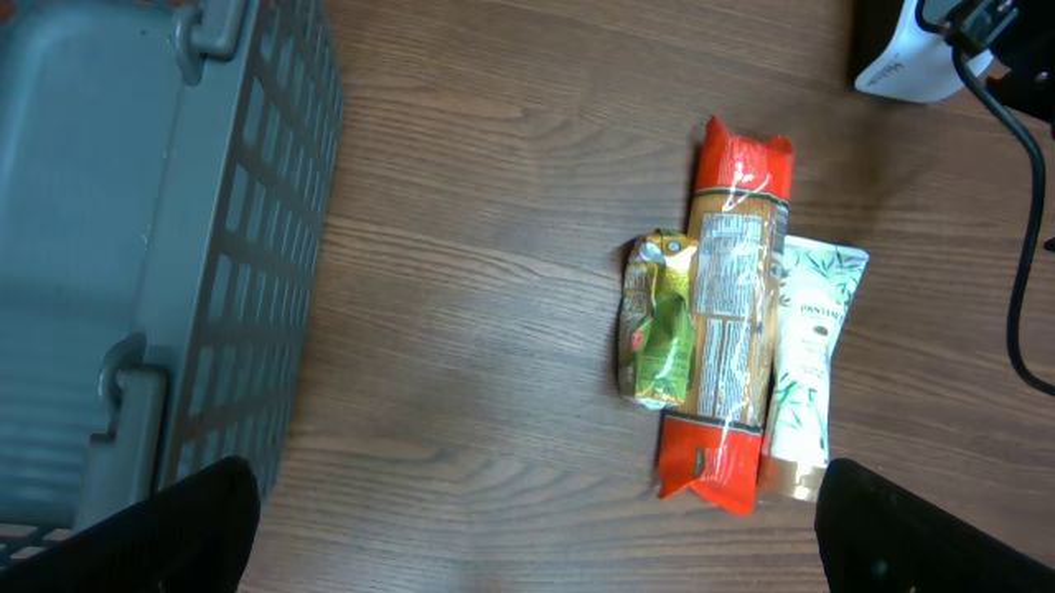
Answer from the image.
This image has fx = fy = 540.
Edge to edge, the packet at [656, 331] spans 52 mm.
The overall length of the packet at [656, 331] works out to 129 mm.
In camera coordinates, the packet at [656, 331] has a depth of 389 mm.
